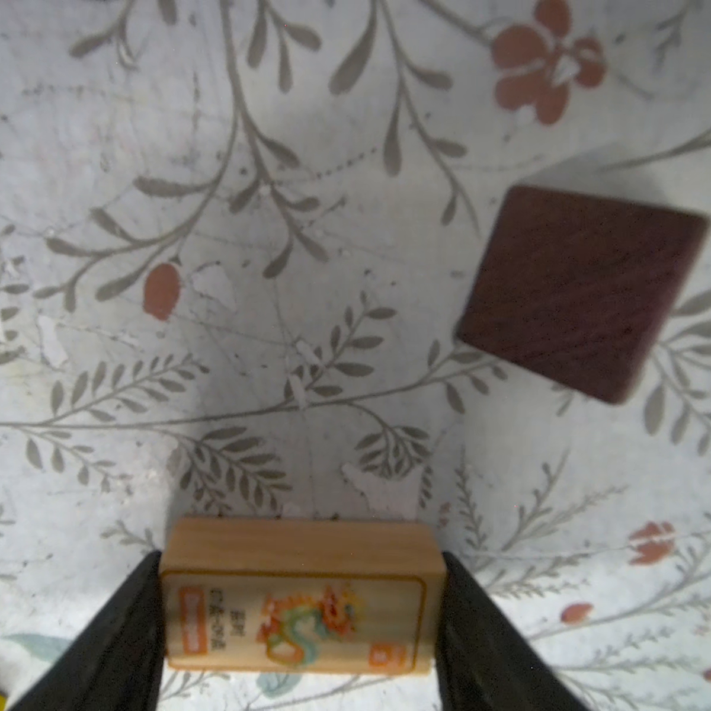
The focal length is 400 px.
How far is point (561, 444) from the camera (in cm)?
9.0
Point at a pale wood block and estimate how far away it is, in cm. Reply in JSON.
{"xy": [285, 596], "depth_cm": 8.3}
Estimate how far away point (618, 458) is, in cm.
9.1
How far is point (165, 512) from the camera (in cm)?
9.5
